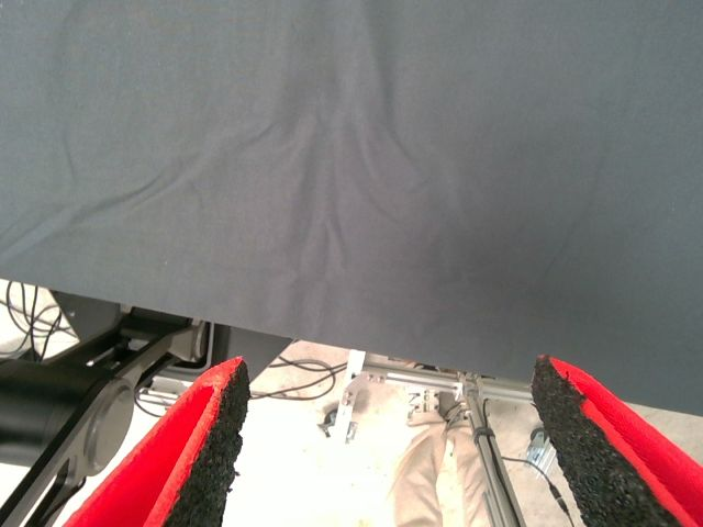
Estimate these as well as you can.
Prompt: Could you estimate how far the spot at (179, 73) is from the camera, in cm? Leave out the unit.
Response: 22.9

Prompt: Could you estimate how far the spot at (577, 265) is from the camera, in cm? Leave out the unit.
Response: 27.0

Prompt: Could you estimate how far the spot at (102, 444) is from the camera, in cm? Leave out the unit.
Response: 54.2

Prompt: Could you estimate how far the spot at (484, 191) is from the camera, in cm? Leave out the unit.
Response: 25.4

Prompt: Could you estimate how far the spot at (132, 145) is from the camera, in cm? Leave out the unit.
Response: 24.5

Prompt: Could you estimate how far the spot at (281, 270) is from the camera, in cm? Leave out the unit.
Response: 27.7

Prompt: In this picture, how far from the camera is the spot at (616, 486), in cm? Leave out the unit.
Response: 6.8

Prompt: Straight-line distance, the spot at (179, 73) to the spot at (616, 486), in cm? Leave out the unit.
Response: 25.6

